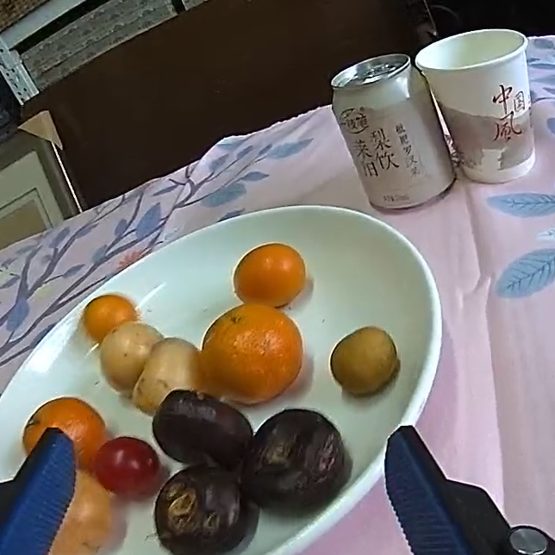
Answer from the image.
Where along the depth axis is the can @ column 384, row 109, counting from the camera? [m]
Roughly 0.290 meters from the viewpoint.

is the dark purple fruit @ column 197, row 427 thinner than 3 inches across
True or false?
true

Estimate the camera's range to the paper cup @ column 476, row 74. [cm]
Close to 25.4 centimeters.

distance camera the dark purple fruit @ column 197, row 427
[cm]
19.7 centimeters or so.

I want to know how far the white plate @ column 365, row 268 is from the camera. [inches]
Its depth is about 10.6 inches.

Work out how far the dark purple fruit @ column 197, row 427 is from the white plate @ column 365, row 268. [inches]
Roughly 5.0 inches.

